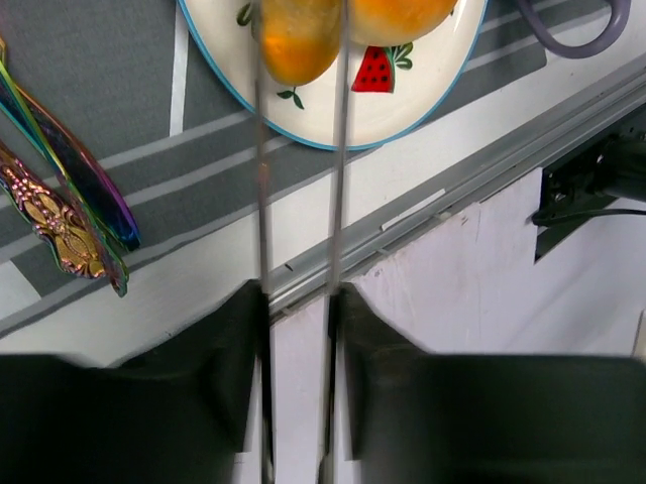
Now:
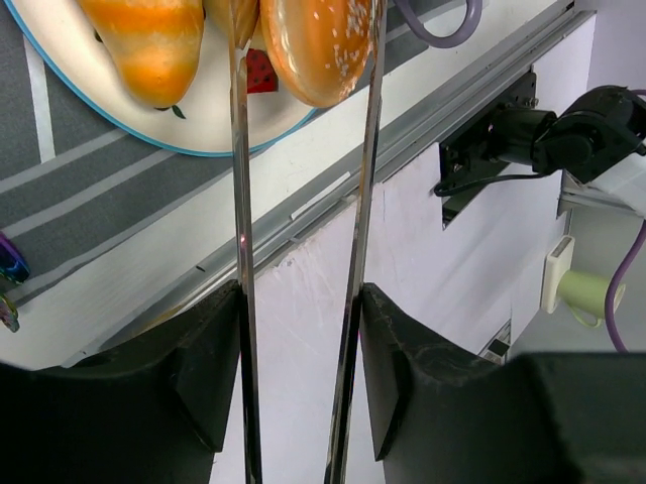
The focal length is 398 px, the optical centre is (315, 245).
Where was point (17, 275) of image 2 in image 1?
[129, 244]
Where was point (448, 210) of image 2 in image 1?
[542, 243]
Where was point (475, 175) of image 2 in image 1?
[578, 207]
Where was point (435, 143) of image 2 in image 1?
[538, 168]
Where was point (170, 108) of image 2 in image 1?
[291, 96]
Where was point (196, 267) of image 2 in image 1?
[284, 265]
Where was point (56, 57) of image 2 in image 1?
[201, 31]
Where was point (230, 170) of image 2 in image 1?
[335, 168]
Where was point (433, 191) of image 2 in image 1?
[530, 218]
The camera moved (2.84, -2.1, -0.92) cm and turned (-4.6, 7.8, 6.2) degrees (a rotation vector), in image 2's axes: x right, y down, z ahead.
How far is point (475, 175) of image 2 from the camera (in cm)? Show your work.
Match in image 1: (578, 207)
Lens distortion: small
Without the rotation = (578, 207) rotated by (4.6, -7.8, -6.2) degrees = (502, 155)
Disparity in x = 502 − 475 = 27 px
Pixels from centre = 502 − 315 = 187 px
Depth = (focal length × move right − pixels from centre × move ahead) / disparity = (398 × 2.84 − 187 × (-0.92)) / 27 = (1130.32 − (-172.04)) / 27 = 1302.36 / 27 = 48.2 cm
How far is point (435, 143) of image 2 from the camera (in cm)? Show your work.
Match in image 1: (538, 168)
Lens distortion: small
Without the rotation = (538, 168) rotated by (4.6, -7.8, -6.2) degrees = (465, 120)
Disparity in x = 465 − 435 = 30 px
Pixels from centre = 465 − 315 = 150 px
Depth = (focal length × move right − pixels from centre × move ahead) / disparity = (398 × 2.84 − 150 × (-0.92)) / 30 = (1130.32 − (-138)) / 30 = 1268.32 / 30 = 42.3 cm
